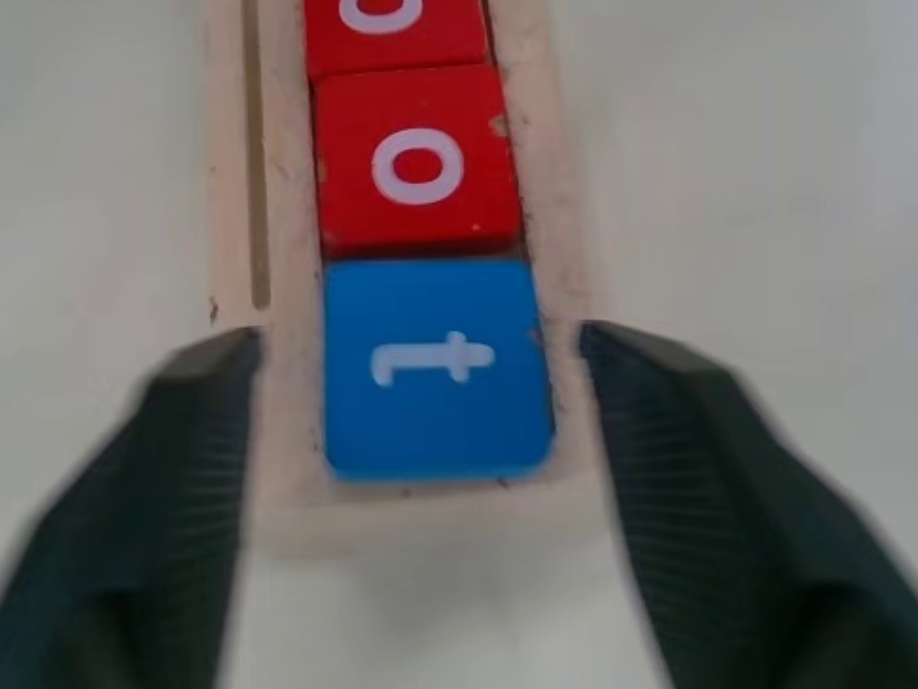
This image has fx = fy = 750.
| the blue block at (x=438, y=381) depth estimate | 3.9 inches |
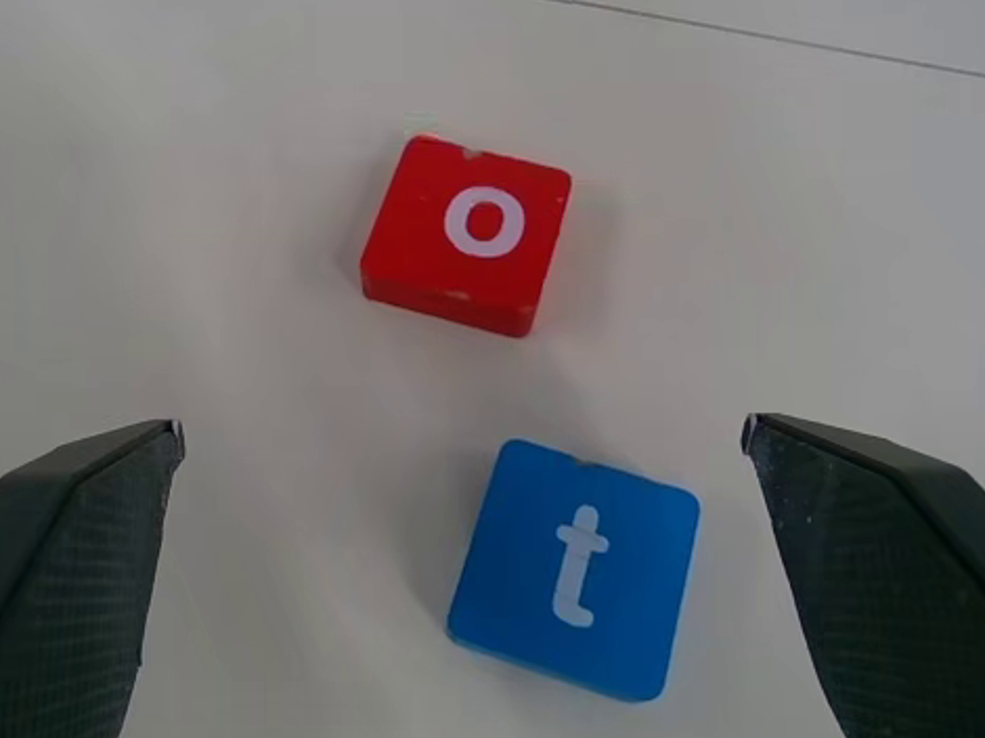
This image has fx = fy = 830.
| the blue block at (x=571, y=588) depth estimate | 5.2 inches |
